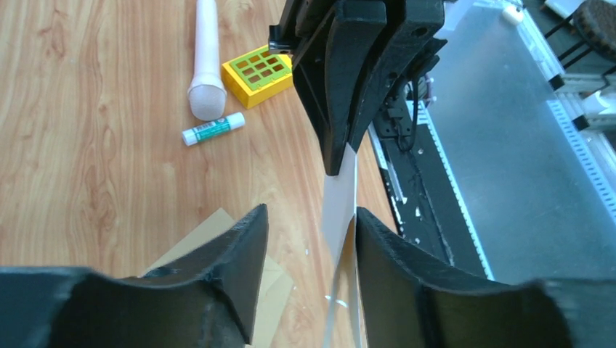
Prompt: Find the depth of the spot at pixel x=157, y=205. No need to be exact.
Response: 37 cm

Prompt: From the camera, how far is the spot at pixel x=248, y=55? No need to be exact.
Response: 45 cm

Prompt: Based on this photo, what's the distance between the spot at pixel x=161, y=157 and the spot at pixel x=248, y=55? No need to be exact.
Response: 19 cm

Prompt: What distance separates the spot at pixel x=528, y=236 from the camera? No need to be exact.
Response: 51 cm

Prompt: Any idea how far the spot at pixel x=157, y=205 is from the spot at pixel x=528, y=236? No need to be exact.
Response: 56 cm

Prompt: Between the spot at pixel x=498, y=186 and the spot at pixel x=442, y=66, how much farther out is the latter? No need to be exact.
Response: 9 cm

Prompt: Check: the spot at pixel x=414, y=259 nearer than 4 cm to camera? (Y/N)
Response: N

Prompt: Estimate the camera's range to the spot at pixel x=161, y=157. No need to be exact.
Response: 39 cm

